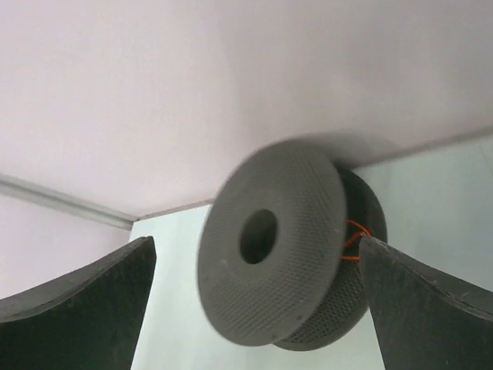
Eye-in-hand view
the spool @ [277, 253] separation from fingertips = 168 millimetres.
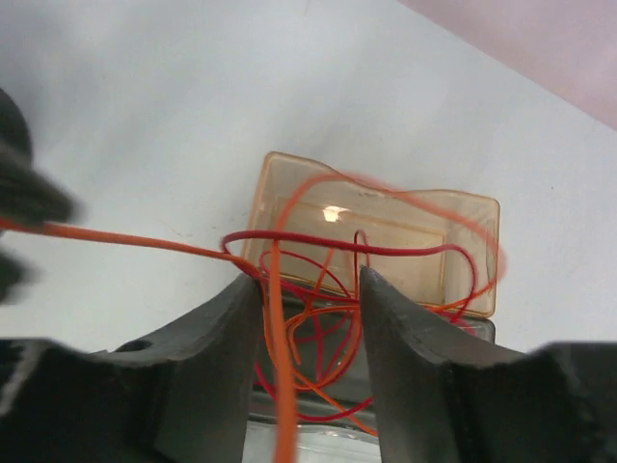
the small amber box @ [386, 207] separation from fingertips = 158 millimetres.
